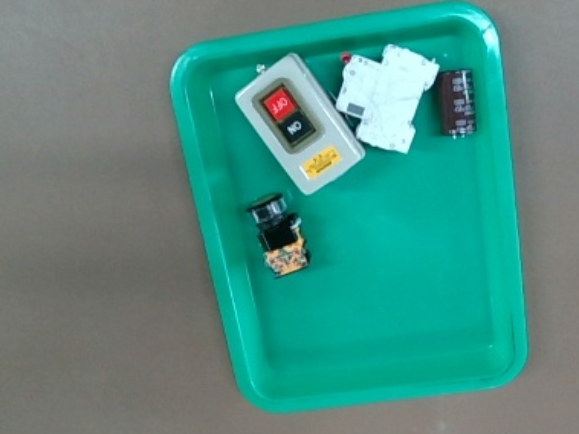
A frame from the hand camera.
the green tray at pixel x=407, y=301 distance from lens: 54 centimetres
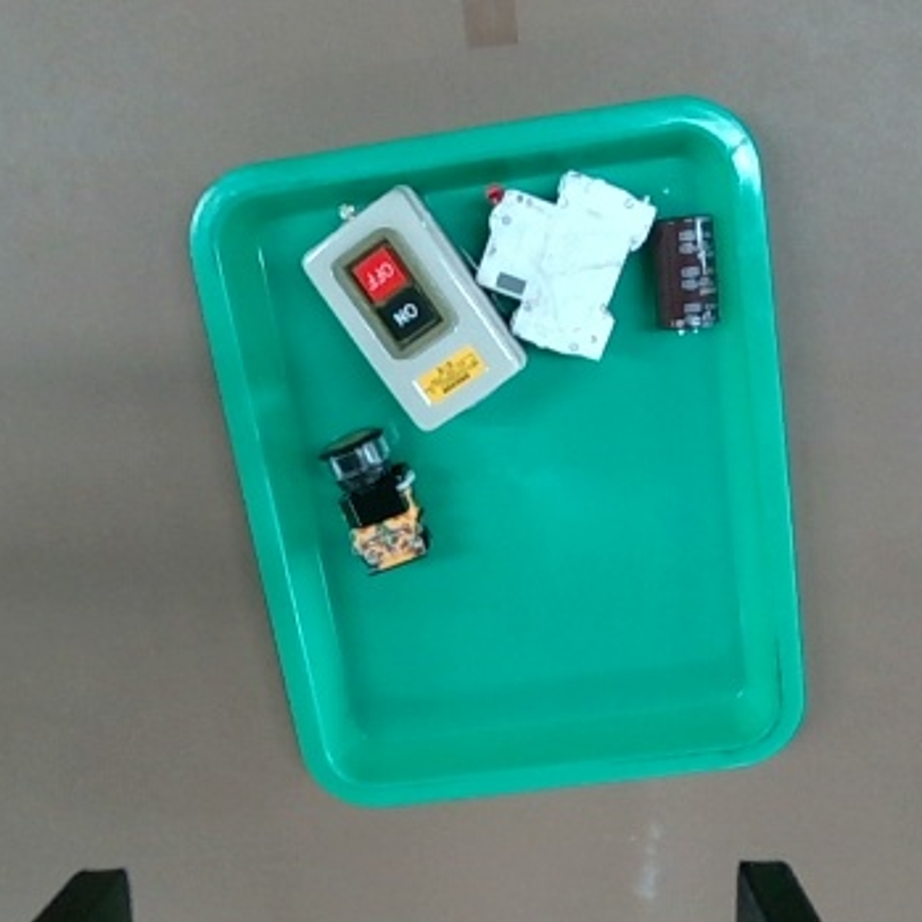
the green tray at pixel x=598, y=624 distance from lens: 54 centimetres
